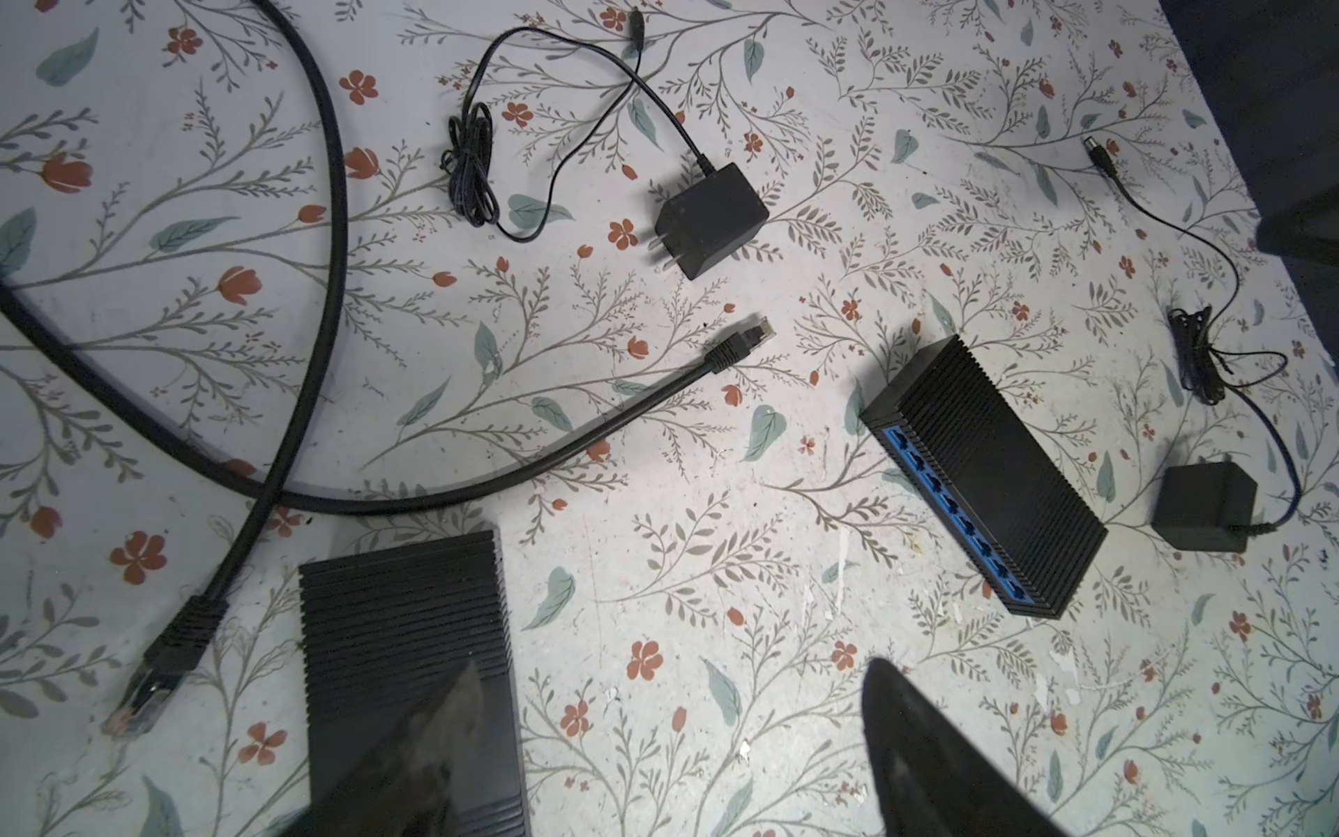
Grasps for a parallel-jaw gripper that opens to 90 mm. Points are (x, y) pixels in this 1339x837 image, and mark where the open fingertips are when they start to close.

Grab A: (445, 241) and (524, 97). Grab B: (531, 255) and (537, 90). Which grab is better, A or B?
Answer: A

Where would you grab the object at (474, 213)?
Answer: [[422, 158], [510, 169]]

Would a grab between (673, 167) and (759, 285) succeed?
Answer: Yes

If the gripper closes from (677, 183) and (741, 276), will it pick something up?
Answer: Yes

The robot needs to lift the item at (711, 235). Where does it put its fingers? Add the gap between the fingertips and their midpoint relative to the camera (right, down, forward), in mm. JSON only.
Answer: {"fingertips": [[671, 191], [730, 280]], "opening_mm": 57, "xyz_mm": [17, -94, 260]}

